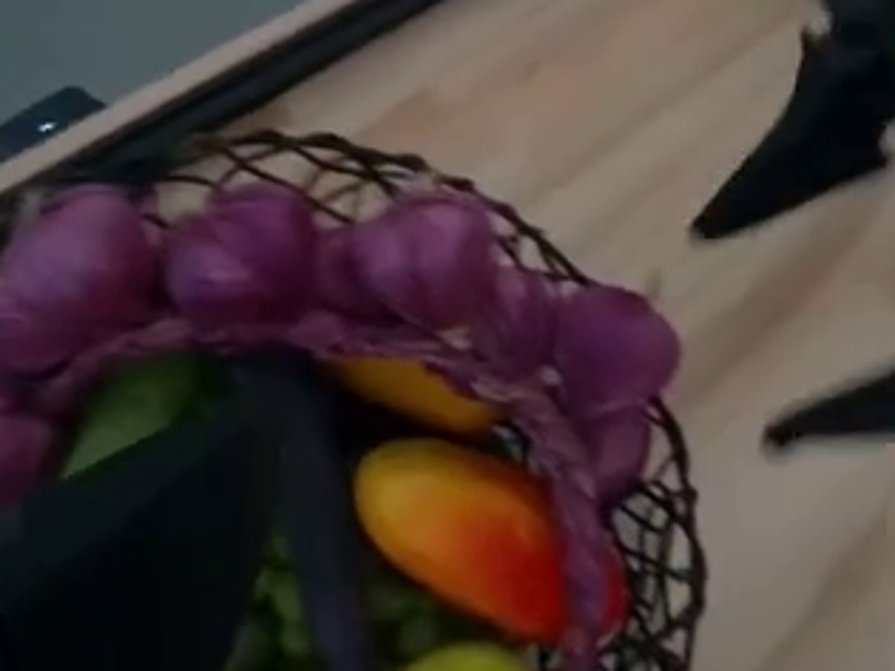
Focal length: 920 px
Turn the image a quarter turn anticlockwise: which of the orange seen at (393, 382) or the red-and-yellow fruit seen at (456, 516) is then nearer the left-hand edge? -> the orange
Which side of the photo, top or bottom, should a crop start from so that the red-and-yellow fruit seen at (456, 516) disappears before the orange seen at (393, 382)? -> bottom
